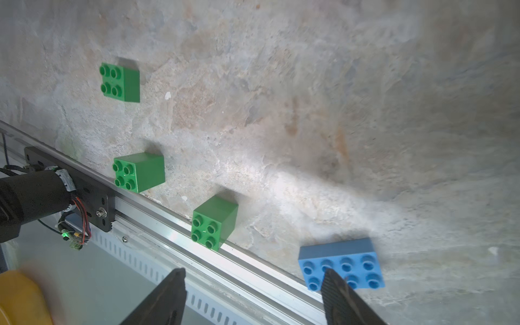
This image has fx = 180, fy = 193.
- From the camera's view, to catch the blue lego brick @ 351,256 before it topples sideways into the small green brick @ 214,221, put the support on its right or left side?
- Left.
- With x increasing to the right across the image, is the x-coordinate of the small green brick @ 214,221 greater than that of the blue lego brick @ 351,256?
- No.
